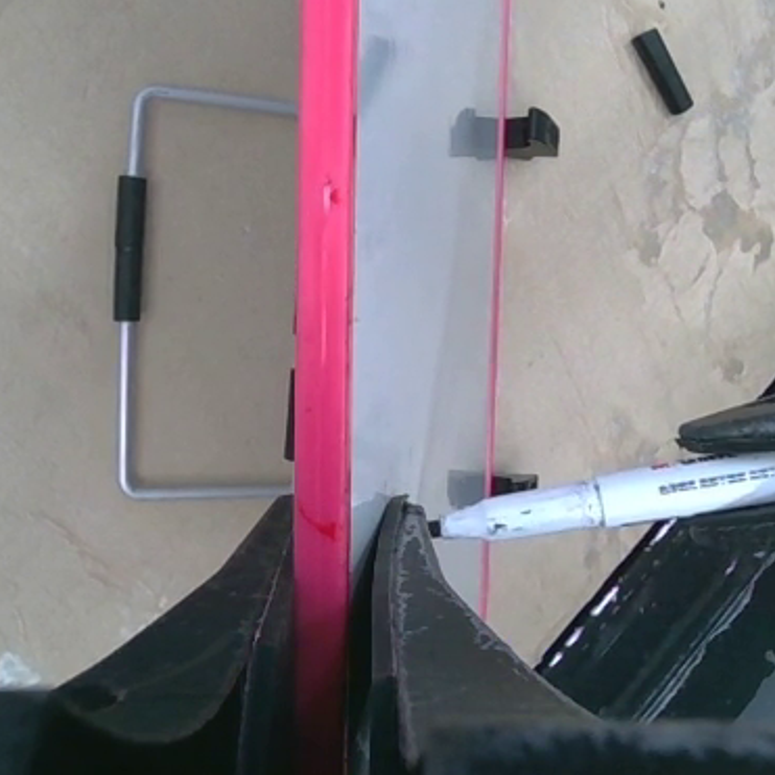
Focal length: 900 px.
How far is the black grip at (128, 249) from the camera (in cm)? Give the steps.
Actual span ≈ 5.2 cm
Edges: (125, 321), (133, 177)
Apparent span = sqrt((133 - 125)^2 + (321 - 177)^2) = 144 px
Depth = focal length * actual span / apparent span = 900 * 5.2 / 144 = 32.5 cm
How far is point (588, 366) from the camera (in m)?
0.416
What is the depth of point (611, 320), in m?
0.419
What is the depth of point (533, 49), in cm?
39.0
